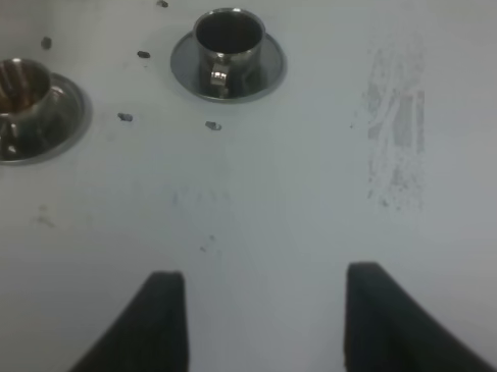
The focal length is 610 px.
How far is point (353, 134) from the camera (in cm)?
47.6
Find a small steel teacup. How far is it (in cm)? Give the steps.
Position in the image: (229, 35)
Edge pixels: (200, 55), (264, 38)
Size in pixels = √((264 - 200)² + (55 - 38)²) = 66 px
True size ≈ 5.4 cm
Depth = focal length · true size / size in pixels = 610 · 5.4 / 66 = 49.9 cm
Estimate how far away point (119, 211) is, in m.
0.429
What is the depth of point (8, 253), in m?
0.407
